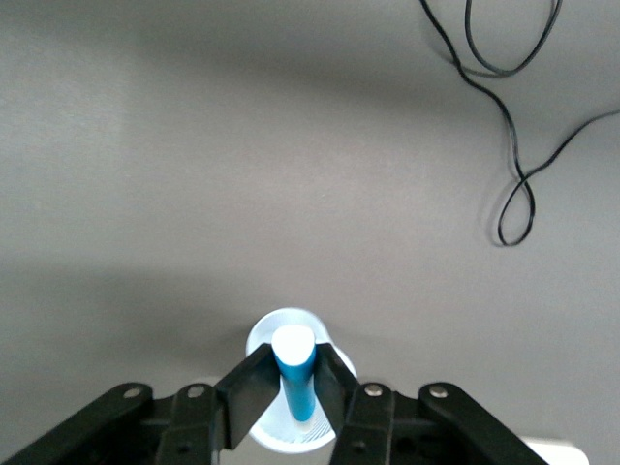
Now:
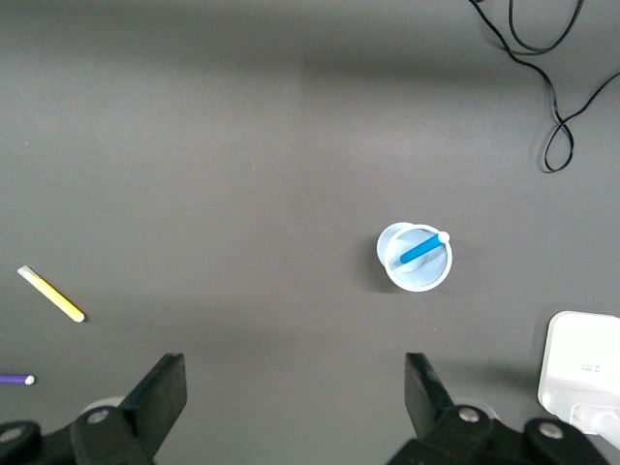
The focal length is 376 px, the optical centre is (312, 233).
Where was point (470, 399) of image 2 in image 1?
out of view
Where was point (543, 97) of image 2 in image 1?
[501, 139]
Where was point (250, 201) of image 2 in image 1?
[29, 263]
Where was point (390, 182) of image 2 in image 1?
[274, 246]
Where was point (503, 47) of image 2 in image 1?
[451, 60]
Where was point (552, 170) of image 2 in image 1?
[506, 243]
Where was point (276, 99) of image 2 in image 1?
[86, 91]
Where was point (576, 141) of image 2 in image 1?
[538, 206]
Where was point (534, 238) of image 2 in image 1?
[476, 338]
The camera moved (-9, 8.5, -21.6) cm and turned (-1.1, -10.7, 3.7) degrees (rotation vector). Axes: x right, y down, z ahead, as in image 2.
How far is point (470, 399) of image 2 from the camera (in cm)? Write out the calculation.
In image 1: out of view, so can't triangulate
Depth by eye ≈ 61.4 cm
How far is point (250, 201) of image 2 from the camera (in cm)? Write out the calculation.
In image 1: (29, 263)
Lens distortion: small
Corrected for the turn = (29, 263) rotated by (1.1, 10.7, -3.7) degrees = (129, 267)
Shift in x = 129 - 250 = -121 px
Pixels from centre = 129 - 312 = -183 px
Depth = (focal length · move right - pixels from centre · move ahead) / shift = (376 · (-9) - (-183) · (-21.6)) / (-121) = (-3384 - 3952.8) / (-121) = -7336.8 / (-121) = 60.6 cm
